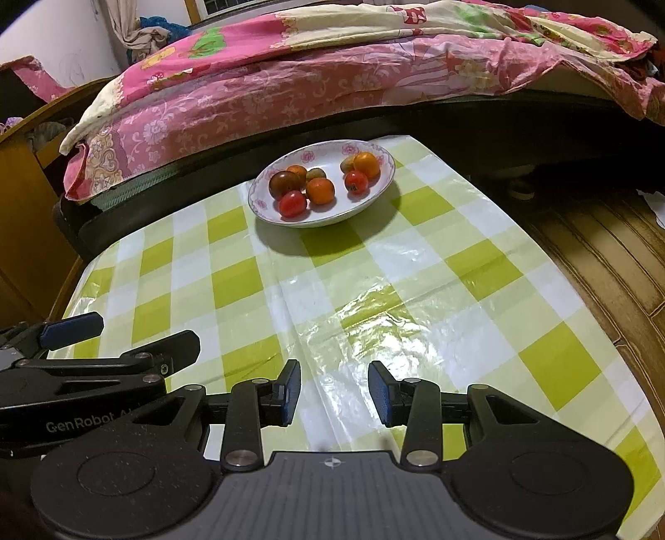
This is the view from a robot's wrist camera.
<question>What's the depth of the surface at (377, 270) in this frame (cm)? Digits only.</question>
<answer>28.7</answer>
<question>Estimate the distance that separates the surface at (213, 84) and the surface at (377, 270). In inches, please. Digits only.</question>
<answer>14.6</answer>
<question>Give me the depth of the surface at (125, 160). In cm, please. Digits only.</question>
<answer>37.3</answer>
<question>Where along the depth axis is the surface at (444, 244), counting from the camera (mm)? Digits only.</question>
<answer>287</answer>
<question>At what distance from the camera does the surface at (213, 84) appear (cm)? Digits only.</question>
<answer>35.5</answer>
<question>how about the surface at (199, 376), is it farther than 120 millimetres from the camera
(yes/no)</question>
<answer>Yes</answer>
